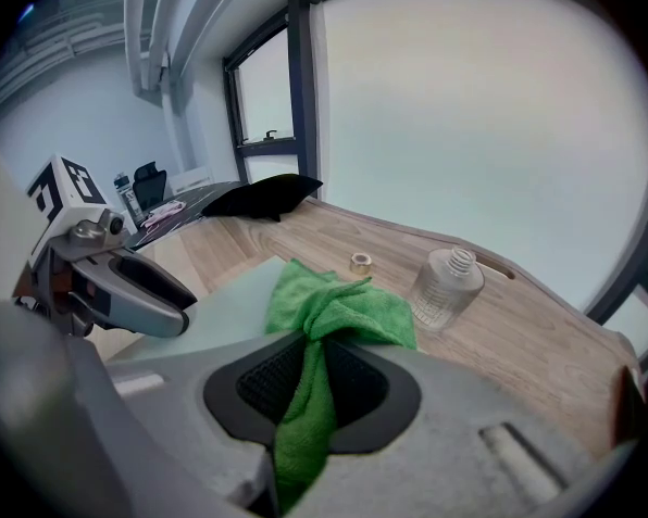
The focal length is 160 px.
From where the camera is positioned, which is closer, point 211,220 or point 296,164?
point 211,220

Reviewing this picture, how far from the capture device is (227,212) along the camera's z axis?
410 mm

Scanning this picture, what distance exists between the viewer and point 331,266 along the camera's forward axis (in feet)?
0.852

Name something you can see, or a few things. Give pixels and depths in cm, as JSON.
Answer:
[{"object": "green cloth", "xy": [343, 306], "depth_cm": 10.8}]

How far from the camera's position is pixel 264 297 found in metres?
0.144

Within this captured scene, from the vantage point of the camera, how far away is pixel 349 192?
857mm

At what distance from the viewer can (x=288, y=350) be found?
0.083 metres

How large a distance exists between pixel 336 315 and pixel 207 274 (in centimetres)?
25.3

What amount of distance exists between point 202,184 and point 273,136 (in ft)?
2.335

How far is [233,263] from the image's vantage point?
0.880 feet

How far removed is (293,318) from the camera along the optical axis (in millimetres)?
117

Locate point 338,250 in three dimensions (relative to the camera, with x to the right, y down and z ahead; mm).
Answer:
(26, -15, 292)

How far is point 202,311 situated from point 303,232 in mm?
245

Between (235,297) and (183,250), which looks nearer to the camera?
(235,297)

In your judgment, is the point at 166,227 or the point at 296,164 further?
the point at 296,164

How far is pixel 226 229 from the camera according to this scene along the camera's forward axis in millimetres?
362

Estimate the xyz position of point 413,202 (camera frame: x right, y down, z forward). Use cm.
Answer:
(40.0, -24.7, 65.7)

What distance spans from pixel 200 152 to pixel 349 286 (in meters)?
1.817
